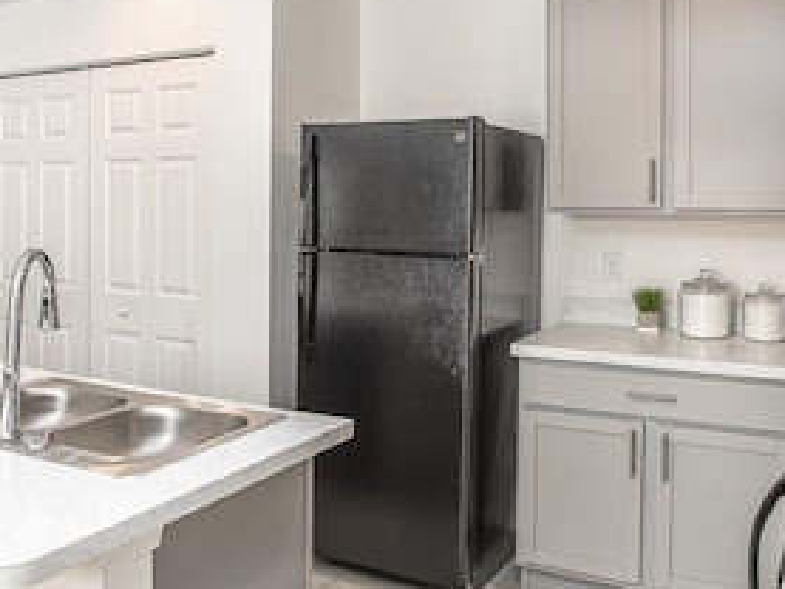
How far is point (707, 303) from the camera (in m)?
3.10
